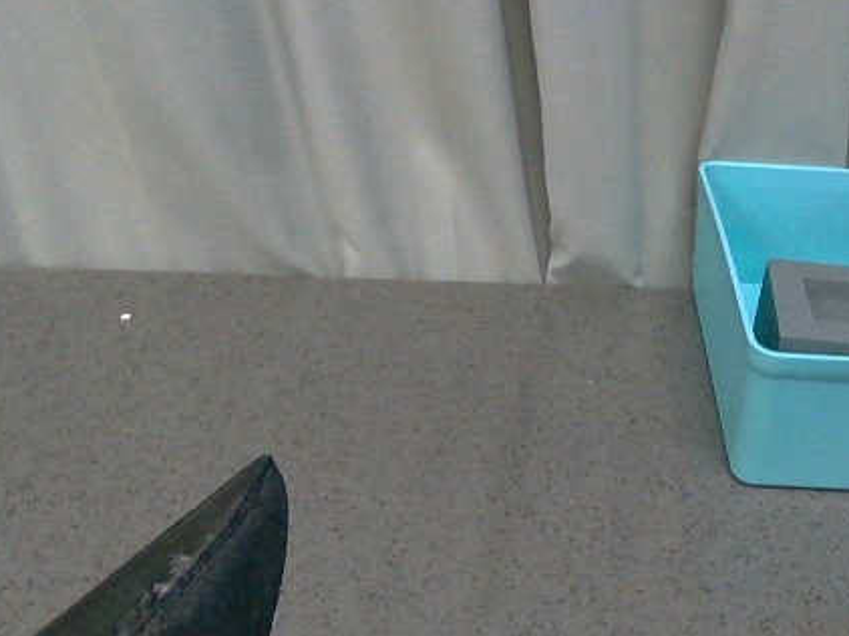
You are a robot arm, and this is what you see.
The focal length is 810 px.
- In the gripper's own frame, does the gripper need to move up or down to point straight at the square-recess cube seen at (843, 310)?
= down
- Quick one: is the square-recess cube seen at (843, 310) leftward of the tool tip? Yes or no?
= No
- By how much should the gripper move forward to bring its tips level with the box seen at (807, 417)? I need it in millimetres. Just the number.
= 267
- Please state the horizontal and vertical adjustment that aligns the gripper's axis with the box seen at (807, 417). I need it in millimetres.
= 135 right, then 188 down
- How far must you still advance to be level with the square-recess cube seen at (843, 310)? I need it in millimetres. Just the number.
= 347
